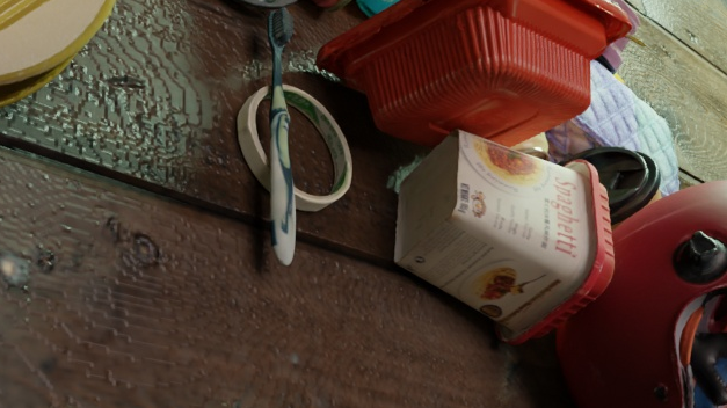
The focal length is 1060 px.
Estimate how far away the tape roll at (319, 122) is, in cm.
68.0
